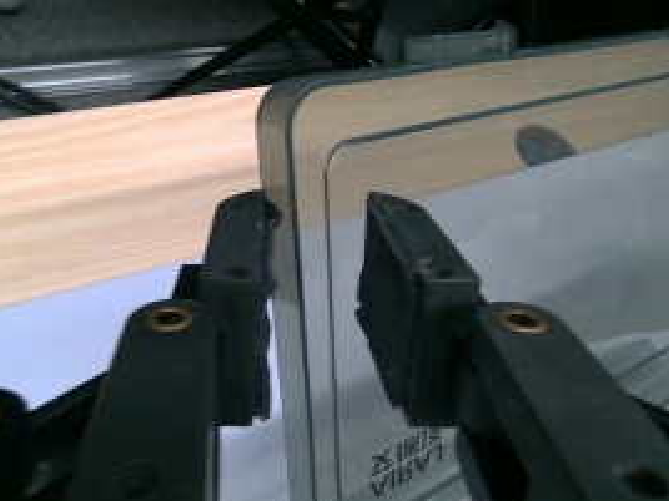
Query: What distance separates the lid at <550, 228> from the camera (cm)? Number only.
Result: 17.7
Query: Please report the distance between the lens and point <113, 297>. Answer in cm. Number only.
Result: 19.2
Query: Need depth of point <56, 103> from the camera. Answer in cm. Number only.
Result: 97.5
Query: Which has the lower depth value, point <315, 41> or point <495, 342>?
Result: point <495, 342>
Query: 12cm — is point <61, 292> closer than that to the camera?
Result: no
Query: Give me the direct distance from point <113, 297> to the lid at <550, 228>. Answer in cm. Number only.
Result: 15.1
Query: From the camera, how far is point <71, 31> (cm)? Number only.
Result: 106.6
